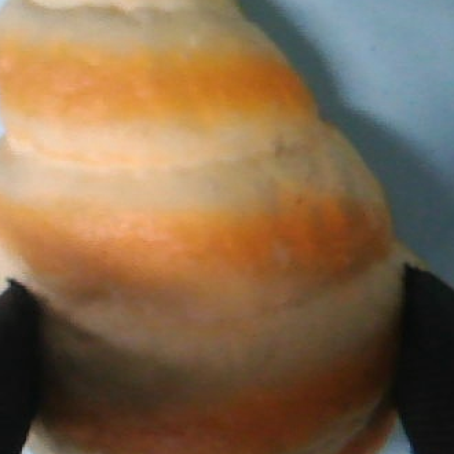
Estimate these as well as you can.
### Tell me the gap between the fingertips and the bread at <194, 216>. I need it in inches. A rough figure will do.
Right now, the bread at <194, 216> is 1 in from the gripper tips.

